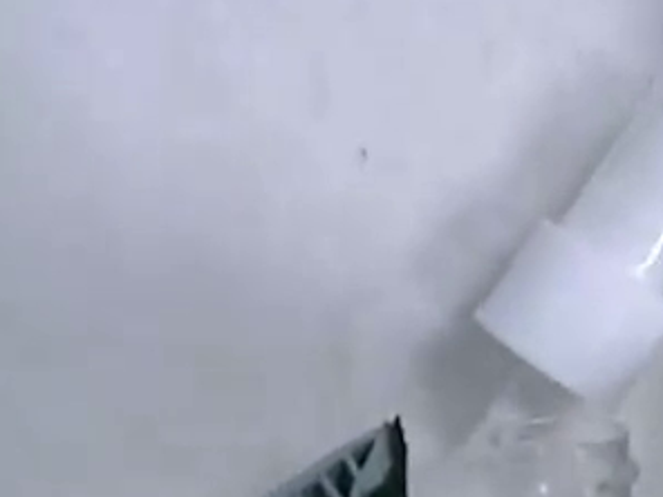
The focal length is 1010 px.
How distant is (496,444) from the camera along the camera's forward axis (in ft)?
0.516

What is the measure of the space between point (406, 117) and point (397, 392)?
4.4 centimetres

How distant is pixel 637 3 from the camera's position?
0.496 feet

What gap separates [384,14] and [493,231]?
0.038 meters

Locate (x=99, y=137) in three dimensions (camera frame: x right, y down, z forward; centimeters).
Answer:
(-3.6, -1.7, 16.9)

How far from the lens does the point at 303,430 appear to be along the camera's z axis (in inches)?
6.42

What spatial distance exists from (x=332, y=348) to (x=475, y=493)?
33 mm

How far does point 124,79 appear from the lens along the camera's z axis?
0.550 feet

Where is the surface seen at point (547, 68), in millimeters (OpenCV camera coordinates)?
(33, -28, 154)

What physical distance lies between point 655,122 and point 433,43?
3.8 cm

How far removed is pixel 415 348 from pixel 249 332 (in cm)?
2.7

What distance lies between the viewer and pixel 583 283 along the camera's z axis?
0.133 meters

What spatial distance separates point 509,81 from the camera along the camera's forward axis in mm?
156

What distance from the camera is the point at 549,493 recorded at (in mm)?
154

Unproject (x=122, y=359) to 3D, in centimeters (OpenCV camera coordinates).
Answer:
(-3.3, 1.8, 16.9)

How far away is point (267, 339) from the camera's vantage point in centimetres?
16.4

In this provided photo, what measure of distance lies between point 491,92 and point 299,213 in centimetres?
3.6

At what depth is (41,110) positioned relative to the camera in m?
0.170
